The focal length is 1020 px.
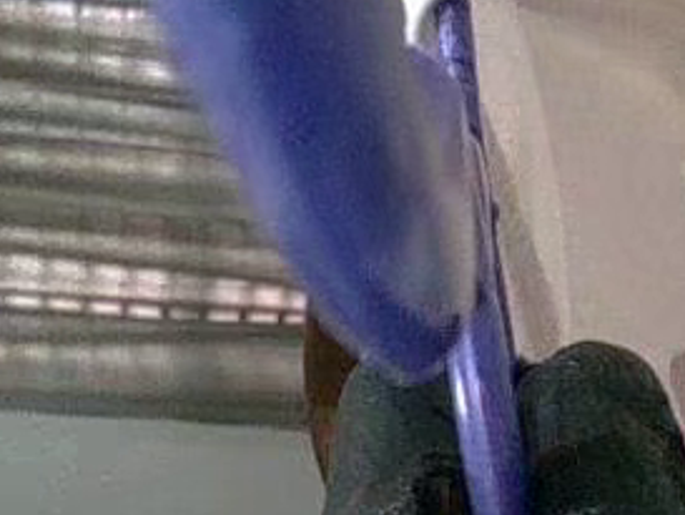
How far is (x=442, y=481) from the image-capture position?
6.7cm

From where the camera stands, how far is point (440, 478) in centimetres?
6.7

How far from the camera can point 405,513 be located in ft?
0.212

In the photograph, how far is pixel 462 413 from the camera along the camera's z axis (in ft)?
0.227

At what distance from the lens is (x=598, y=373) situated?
0.260 ft
